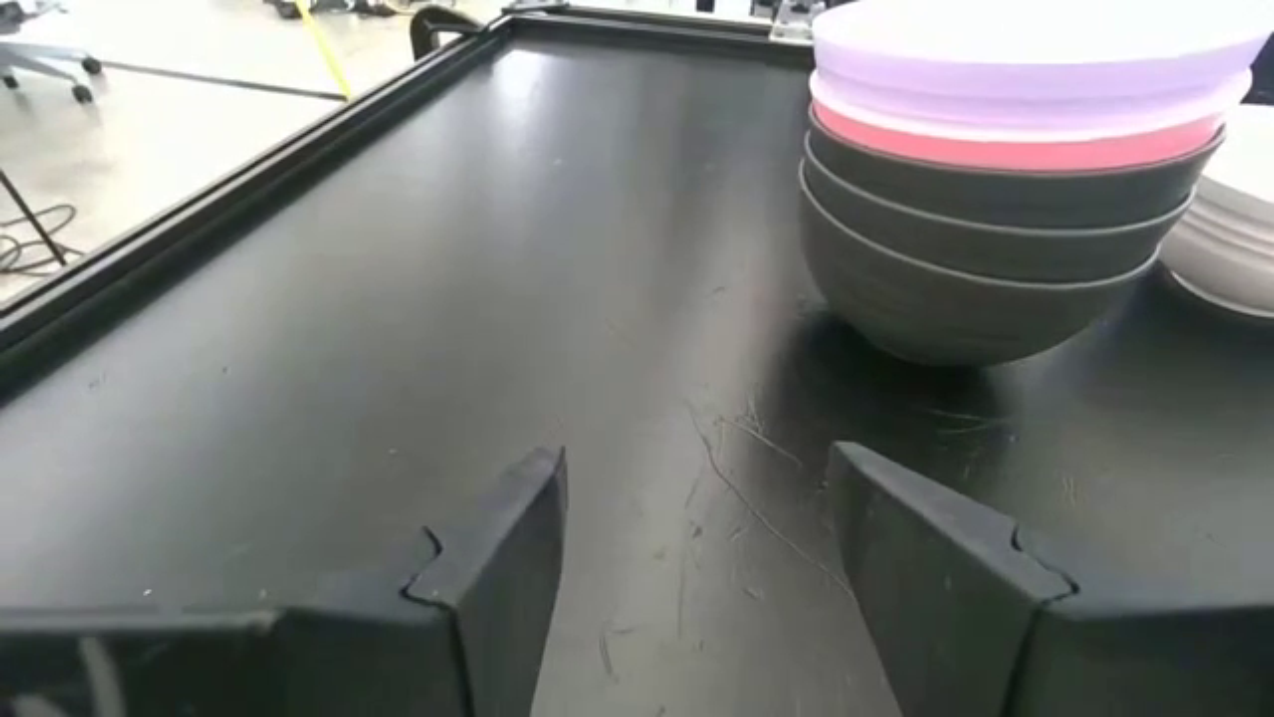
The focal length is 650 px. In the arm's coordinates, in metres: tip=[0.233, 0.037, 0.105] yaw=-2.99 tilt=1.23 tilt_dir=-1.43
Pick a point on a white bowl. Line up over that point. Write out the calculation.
White bowl: pixel (1219, 267)
Going straight down, the gripper lands: below the picture
Gap right in the picture ≈ 0.286 m
Gap up in the picture ≈ 0.209 m
Picture right, in the arm's axes = (cos(yaw), sin(yaw)) = (cos(-2.99), sin(-2.99)) = (-0.989, -0.151)
Picture up, in the arm's axes = (-sin(yaw), cos(yaw)) = (0.151, -0.989)
Move = gap right · picture right + gap up · picture up = 0.286 · (-0.989, -0.151) + 0.209 · (0.151, -0.989) = (-0.251, -0.250) m
New position = tip + move = (0.233, 0.037) + (-0.251, -0.250) = (-0.018, -0.213) m
Distance to move = √((-0.251)² + (-0.250)²) = 0.354 m
Lined up to begin with (within 0.02 m)? 0.354 ≥ 0.02, so no
